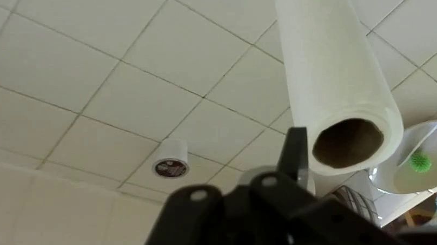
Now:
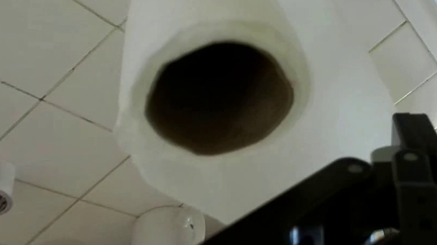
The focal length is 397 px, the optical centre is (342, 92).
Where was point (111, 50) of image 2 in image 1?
[248, 61]
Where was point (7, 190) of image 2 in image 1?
[185, 159]
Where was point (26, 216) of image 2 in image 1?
[193, 176]
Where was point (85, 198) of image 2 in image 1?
[229, 164]
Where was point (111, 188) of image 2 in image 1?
[247, 157]
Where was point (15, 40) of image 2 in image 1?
[189, 59]
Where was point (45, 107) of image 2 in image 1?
[206, 102]
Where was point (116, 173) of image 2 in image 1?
[251, 146]
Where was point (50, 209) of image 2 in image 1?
[207, 171]
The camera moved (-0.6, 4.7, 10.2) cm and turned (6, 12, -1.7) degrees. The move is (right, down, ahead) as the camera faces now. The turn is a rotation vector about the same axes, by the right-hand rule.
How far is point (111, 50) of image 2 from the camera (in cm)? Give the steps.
Same point in image 1: (248, 61)
Lens distortion: small
With the camera's turn undone = (248, 61) rotated by (-6, -12, 1.7) degrees = (155, 98)
Disparity in y = 98 − 50 = 48 px
Pixels from centre = 98 − 92 = 6 px
Depth = (focal length × move down − pixels from centre × move ahead) / disparity = (397 × 4.7 − 6 × 10.2) / 48 = (1865.9 − 61.2) / 48 = 1804.7 / 48 = 37.6 cm
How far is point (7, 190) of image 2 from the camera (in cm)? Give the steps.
Same point in image 1: (185, 159)
Lens distortion: small
With the camera's turn undone = (185, 159) rotated by (-6, -12, 1.7) degrees = (70, 207)
Disparity in x = 70 − 7 = 63 px
Pixels from centre = 70 − 342 = -272 px
Depth = (focal length × move right − pixels from centre × move ahead) / disparity = (397 × (-0.6) − (-272) × 10.2) / 63 = (-238.2 − (-2774.4)) / 63 = 2536.2 / 63 = 40.3 cm
